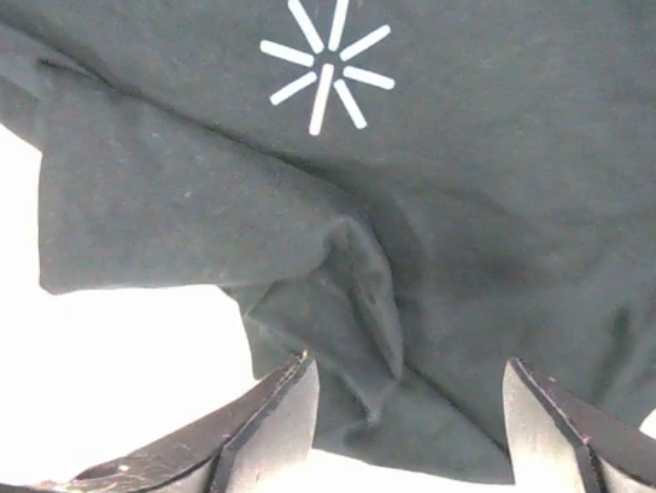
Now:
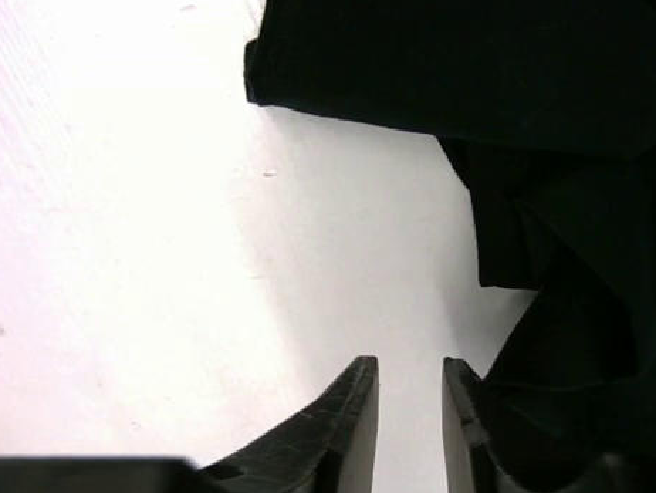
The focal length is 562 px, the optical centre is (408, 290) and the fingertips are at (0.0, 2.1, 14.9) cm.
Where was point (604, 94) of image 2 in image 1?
[270, 242]
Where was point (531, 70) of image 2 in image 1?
[219, 239]
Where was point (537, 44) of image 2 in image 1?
[219, 222]
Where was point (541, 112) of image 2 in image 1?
[233, 264]
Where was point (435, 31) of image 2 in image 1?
[152, 232]
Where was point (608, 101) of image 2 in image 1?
[274, 246]
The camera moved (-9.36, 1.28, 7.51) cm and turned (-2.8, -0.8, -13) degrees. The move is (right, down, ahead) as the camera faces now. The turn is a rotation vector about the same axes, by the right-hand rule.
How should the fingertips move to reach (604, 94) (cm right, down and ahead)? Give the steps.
Same point in image 1: (270, 242)
Lens distortion: small
Without the rotation = (270, 242) rotated by (2.8, 0.8, 13) degrees = (295, 186)
Parallax in x = 295 - 604 = -309 px
Pixels from centre = 295 - 408 = -113 px
Depth = (focal length · move right - pixels from centre · move ahead) / parallax = (562 · (-9.36) - (-113) · 7.51) / (-309) = (-5260.32 - (-848.63)) / (-309) = -4411.69 / (-309) = 14.3 cm
Right of the camera = (x - centre x) · depth / focal length = (604 - 408) · 14.3 / 562 = 5.0 cm
Down from the camera = (y - centre y) · depth / focal length = (94 - 290) · 14.3 / 562 = -5.0 cm
From the fingertips = (right, down, depth) - fingertips = (5.0, -5.0, 14.3) - (0.0, 2.1, 14.9) = (5.0, -7.1, -0.6) cm
Would closing now pinch that exact spot? no
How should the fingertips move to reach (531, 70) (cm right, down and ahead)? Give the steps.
Same point in image 1: (219, 239)
Lens distortion: small
Without the rotation = (219, 239) rotated by (2.8, 0.8, 13) degrees = (246, 171)
Parallax in x = 246 - 531 = -285 px
Pixels from centre = 246 - 408 = -162 px
Depth = (focal length · move right - pixels from centre · move ahead) / parallax = (562 · (-9.36) - (-162) · 7.51) / (-285) = (-5260.32 - (-1216.62)) / (-285) = -4043.7 / (-285) = 14.2 cm
Right of the camera = (x - centre x) · depth / focal length = (531 - 408) · 14.2 / 562 = 3.1 cm
Down from the camera = (y - centre y) · depth / focal length = (70 - 290) · 14.2 / 562 = -5.6 cm
From the fingertips = (right, down, depth) - fingertips = (3.1, -5.6, 14.2) - (0.0, 2.1, 14.9) = (3.1, -7.7, -0.7) cm
Would closing now pinch that exact spot? no
